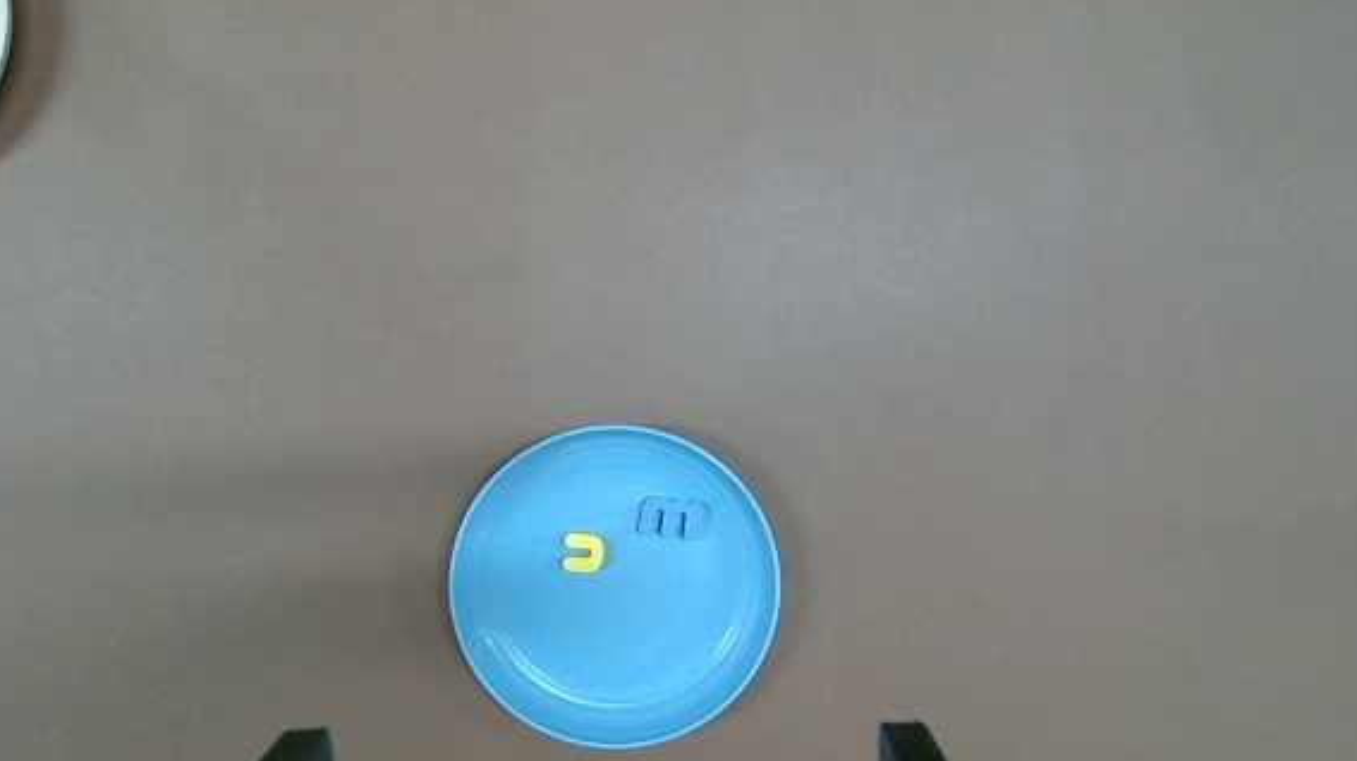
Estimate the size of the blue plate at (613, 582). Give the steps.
Real span ≈ 19.7 cm
Opposite edges: (451, 587), (779, 587)
Span in pixels = 779 - 451 = 328 px
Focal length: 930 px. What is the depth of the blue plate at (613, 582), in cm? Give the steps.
Distance from the camera = focal length · real span / span in pixels = 930 · 19.7 / 328 = 55.9 cm
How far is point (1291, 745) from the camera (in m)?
0.587
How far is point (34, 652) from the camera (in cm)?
57.9
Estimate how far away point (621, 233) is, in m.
0.563
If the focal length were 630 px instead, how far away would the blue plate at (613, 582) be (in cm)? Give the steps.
Distance from the camera = focal length · real span / span in pixels = 630 · 19.7 / 328 = 37.8 cm
